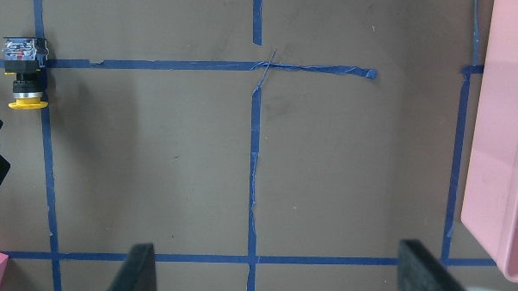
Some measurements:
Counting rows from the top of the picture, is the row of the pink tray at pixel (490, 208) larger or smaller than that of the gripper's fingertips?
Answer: smaller
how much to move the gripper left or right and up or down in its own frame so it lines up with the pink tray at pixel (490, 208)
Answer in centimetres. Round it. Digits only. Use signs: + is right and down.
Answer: +24, +7
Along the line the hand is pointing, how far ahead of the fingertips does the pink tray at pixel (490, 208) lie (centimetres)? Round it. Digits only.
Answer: 25
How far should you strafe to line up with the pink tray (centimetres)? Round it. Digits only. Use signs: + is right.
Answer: +24
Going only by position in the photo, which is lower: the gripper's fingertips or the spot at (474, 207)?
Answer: the gripper's fingertips
